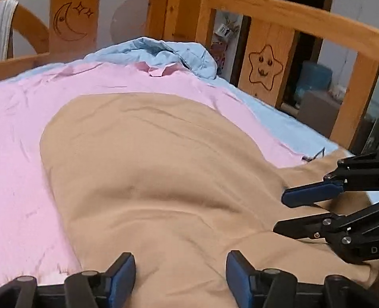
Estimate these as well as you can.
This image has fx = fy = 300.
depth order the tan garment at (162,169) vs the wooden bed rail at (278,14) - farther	The wooden bed rail
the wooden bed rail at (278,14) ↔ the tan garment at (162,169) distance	523 mm
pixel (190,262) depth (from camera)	151 mm
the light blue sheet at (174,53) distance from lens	699 mm
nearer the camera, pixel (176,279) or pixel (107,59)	Pixel (176,279)
